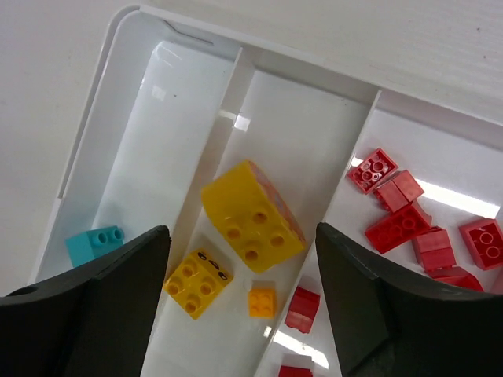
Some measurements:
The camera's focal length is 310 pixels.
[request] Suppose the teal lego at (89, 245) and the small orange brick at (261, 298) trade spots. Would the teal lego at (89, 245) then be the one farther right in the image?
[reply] yes
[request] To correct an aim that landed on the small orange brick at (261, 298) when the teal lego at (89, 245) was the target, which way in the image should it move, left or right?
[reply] left
